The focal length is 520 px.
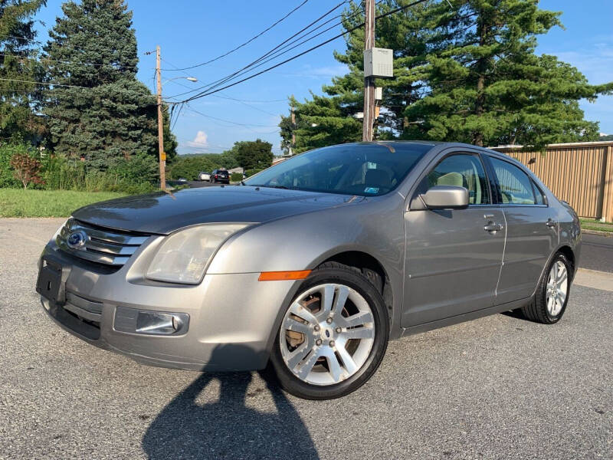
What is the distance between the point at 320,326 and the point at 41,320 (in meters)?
2.48

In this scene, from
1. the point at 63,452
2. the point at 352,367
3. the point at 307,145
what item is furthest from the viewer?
the point at 307,145

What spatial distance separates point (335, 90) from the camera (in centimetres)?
3180

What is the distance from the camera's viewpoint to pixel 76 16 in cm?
3897

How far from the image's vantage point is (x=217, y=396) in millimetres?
2910

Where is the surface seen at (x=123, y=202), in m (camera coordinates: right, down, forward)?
(-1.21, -0.19, 3.45)

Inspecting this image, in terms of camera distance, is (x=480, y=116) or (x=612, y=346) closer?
(x=612, y=346)

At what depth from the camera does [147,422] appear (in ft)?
8.50

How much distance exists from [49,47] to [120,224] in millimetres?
43727

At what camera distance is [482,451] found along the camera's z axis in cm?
247

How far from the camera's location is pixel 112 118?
39.3 metres

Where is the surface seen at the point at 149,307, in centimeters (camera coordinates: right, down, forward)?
(-78, 39, 258)

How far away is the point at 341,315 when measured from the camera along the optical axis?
3.01m

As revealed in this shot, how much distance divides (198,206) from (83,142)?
39.5 metres

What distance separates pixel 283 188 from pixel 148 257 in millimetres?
1439

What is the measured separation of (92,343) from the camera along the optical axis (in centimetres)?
274

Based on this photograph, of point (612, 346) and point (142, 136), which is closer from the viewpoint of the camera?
point (612, 346)

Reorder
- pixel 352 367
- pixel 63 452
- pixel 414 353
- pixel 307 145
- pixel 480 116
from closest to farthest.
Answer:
pixel 63 452
pixel 352 367
pixel 414 353
pixel 480 116
pixel 307 145

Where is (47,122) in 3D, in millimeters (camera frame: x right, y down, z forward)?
(-19708, -8205, 39625)

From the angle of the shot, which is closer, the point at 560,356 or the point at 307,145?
the point at 560,356

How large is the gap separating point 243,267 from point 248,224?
9.9 inches

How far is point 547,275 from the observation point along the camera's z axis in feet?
15.2

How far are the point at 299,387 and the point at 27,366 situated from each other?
1730 millimetres
